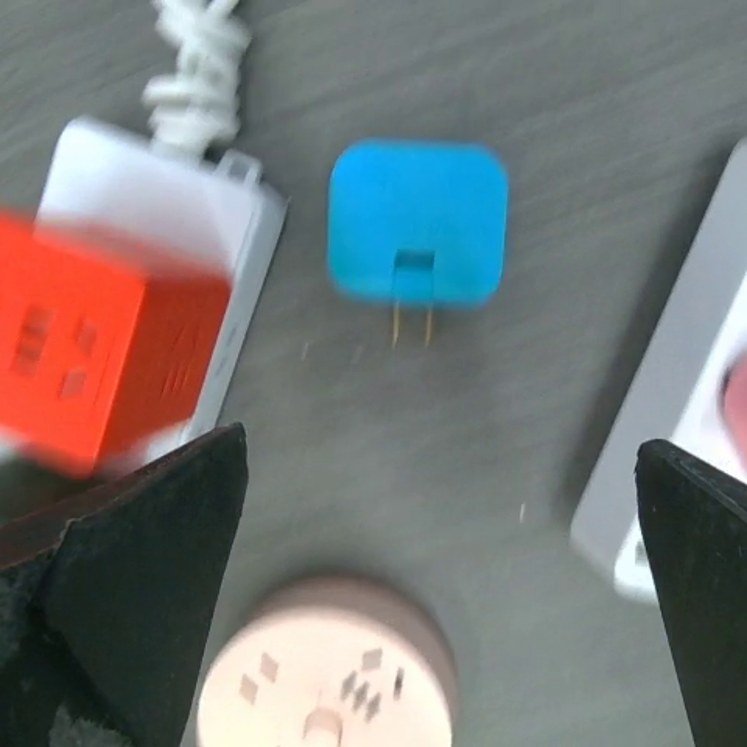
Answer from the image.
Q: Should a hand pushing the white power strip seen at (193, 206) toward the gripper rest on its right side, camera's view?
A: No
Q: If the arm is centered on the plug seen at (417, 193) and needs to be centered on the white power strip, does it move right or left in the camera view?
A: Left
